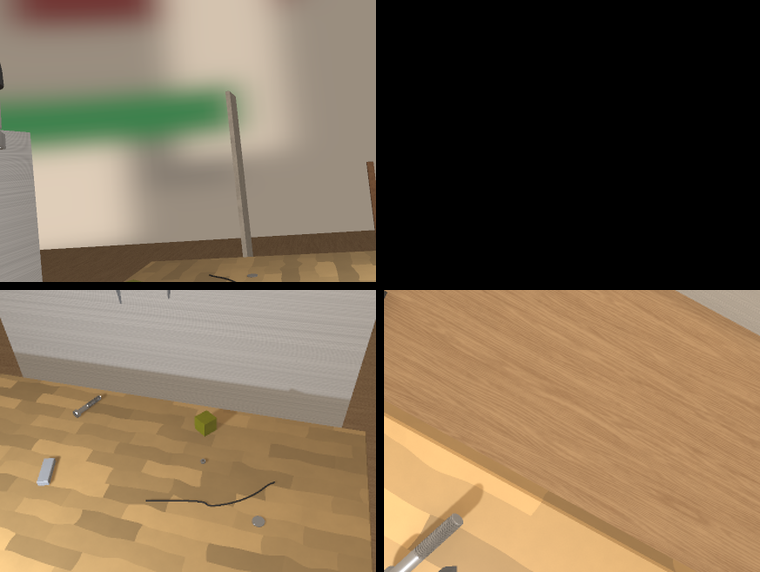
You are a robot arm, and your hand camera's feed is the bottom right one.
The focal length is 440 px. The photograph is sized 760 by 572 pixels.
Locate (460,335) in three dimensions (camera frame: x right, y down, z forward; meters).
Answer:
(-0.261, -0.229, 1.070)

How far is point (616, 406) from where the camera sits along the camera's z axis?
102.9 cm

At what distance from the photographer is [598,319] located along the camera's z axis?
1.01 meters

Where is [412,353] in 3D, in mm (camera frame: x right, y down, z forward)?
(-374, -186, 1094)

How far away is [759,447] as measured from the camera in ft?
3.23

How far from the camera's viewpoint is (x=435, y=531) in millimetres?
372

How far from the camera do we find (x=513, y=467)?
1088mm

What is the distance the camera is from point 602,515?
1067mm

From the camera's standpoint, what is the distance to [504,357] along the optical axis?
1059mm

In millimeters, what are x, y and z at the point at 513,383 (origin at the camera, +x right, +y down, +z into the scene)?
(-134, -112, 1063)

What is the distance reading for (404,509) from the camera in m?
0.39

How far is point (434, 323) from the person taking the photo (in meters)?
1.08
